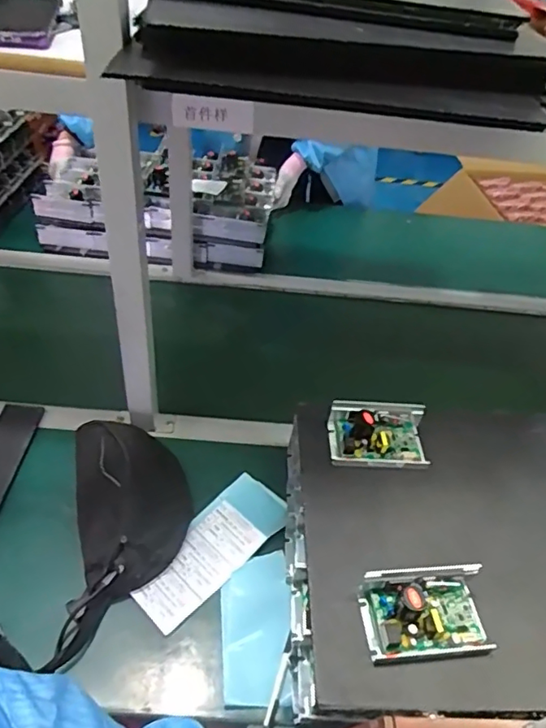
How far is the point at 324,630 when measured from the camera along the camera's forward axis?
1.866ft

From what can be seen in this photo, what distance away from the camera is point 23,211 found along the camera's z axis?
1248 millimetres

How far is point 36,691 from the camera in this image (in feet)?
1.10

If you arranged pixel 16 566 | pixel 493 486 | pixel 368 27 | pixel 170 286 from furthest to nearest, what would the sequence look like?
pixel 170 286
pixel 16 566
pixel 493 486
pixel 368 27

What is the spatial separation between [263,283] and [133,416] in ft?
1.61

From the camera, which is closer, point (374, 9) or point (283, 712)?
point (374, 9)

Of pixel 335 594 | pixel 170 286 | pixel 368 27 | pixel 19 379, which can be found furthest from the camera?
pixel 170 286

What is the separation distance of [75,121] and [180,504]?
98.8 cm

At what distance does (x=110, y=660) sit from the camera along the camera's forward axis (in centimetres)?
65.1

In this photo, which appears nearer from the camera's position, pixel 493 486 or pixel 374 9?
pixel 374 9

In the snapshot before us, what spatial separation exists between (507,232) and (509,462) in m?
1.19

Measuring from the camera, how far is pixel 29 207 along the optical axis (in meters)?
1.26

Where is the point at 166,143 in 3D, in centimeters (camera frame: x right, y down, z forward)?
(-25.8, -53.6, 129.9)

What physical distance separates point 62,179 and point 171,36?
0.93 metres

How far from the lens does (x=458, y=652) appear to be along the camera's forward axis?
0.55 metres

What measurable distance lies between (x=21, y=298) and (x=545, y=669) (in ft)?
4.29

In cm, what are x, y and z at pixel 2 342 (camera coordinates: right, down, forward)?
(-52.8, -4.2, 104.2)

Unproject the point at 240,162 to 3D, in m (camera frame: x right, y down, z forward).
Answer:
(-0.084, -0.513, 1.364)

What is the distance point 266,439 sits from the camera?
90.6 cm

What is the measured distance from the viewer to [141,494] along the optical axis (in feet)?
2.56

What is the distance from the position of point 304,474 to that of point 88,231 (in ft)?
2.76

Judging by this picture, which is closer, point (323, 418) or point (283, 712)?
point (283, 712)

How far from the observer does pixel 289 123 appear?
57.2 cm
